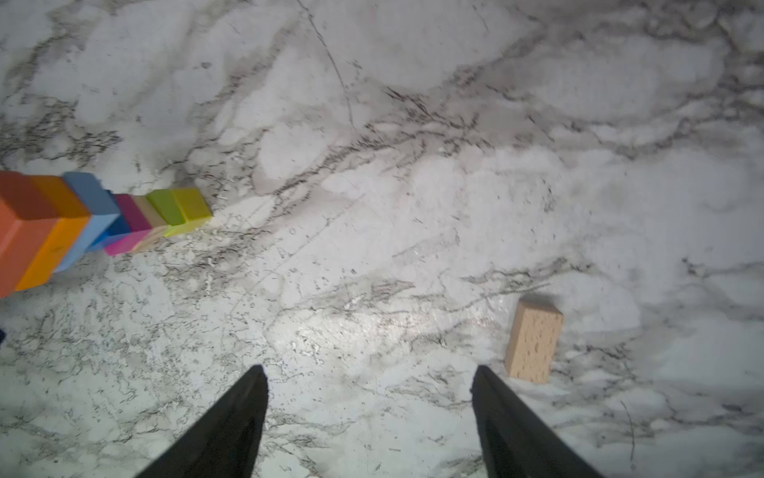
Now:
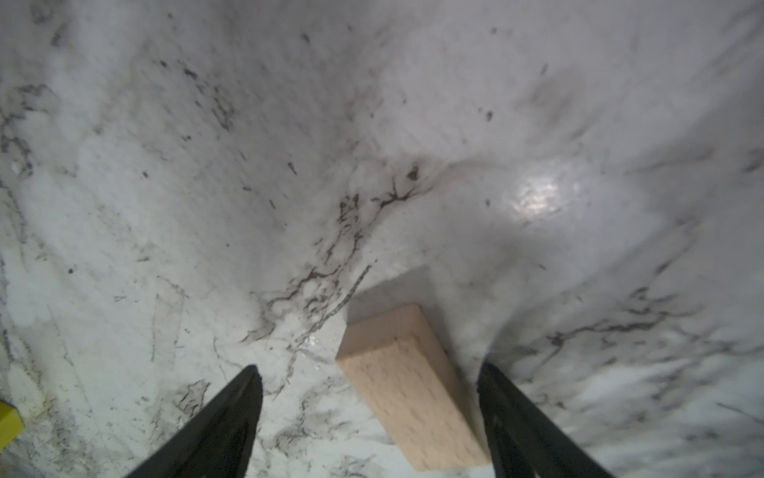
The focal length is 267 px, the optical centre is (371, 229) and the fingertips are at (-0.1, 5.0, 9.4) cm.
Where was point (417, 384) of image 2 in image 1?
[548, 335]
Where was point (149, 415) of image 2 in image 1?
[342, 281]
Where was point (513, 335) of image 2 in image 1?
[576, 339]
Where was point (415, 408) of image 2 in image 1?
[539, 344]
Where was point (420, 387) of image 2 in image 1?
[548, 336]
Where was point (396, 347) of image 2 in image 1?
[554, 315]
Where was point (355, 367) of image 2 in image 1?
[532, 314]
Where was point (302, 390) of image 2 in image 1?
[465, 317]
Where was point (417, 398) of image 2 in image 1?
[543, 340]
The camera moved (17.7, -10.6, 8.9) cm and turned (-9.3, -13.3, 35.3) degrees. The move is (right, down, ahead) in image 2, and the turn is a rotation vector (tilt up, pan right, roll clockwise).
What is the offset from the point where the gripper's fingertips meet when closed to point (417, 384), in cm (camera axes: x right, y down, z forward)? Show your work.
In image 1: (548, 335)
Lens distortion: small
With the camera's turn undone = (548, 335) rotated by (9.3, 13.3, -35.3) degrees = (672, 143)
Shift in x = 672 - 417 = 255 px
Pixels from centre = 672 - 371 = 301 px
Depth = (focal length * move right - pixels from centre * move ahead) / shift = (267 * 17.7 - 301 * 8.9) / 255 = (4725.9 - 2678.9) / 255 = 2047 / 255 = 8.0 cm
Right of the camera: about 1.4 cm
Down from the camera: about 4.4 cm
Offset = (right, down, depth) - fingertips = (1.4, 4.4, 8.0) - (-0.1, 5.0, 9.4) = (1.5, -0.6, -1.4) cm
Between the fingers? maybe
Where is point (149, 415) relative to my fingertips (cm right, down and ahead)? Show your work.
In image 1: (342, 281)
Lens distortion: small
With the camera's turn undone = (342, 281) rotated by (9.3, 13.3, -35.3) degrees = (423, 228)
Shift in x = 423 - 149 = 274 px
Pixels from centre = 423 - 371 = 52 px
Depth = (focal length * move right - pixels from centre * move ahead) / shift = (267 * 17.7 - 52 * 8.9) / 274 = (4725.9 - 462.8) / 274 = 4263.1 / 274 = 15.6 cm
Right of the camera: about -13.0 cm
Down from the camera: about 10.2 cm
Offset = (right, down, depth) - fingertips = (-13.0, 10.2, 15.6) - (-0.1, 5.0, 9.4) = (-12.9, 5.2, 6.2) cm
Between the fingers? no
